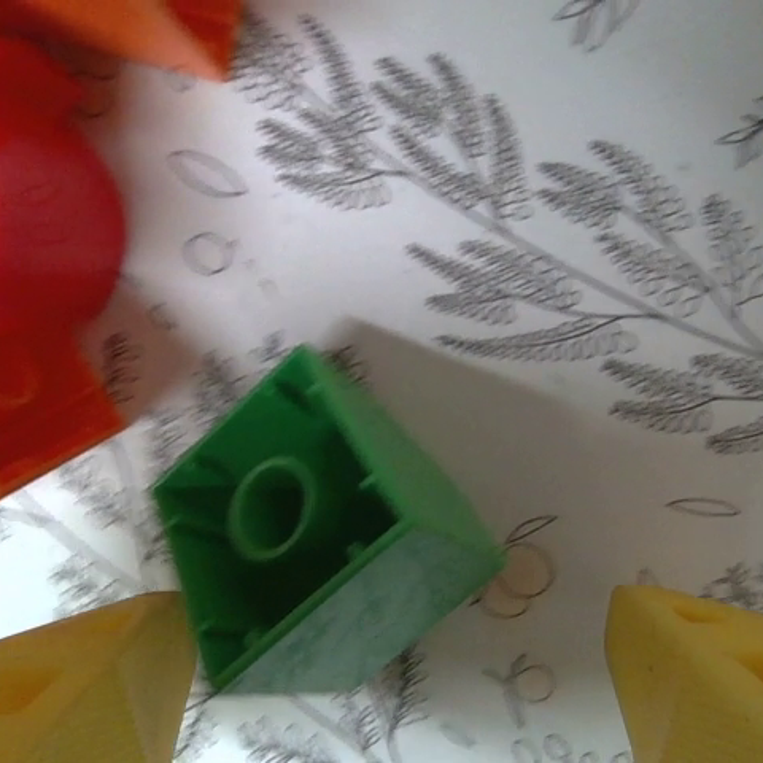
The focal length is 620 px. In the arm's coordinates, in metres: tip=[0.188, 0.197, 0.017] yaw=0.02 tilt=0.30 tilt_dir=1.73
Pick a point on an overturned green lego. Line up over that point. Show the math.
Overturned green lego: pixel (312, 549)
Spot straight below the gripper: (401, 617)
Offset right in the image ≈ -0.011 m
Offset up in the image ≈ 0.017 m
Image right, in the arm's axes = (cos(yaw), sin(yaw)) = (cos(0.02), sin(0.02)) = (1.000, 0.020)
Image up, in the arm's axes = (-sin(yaw), cos(yaw)) = (-0.020, 1.000)
Move = offset right × image right + offset up × image up = -0.011 × (1.000, 0.020) + 0.017 × (-0.020, 1.000) = (-0.011, 0.017) m
New position = tip + move = (0.188, 0.197) + (-0.011, 0.017) = (0.177, 0.214) m
Length of the move = √((-0.011)² + 0.017²) = 0.02025 m
Lined up before moving (within 0.02 m)? 0.02025 ≥ 0.02, so no
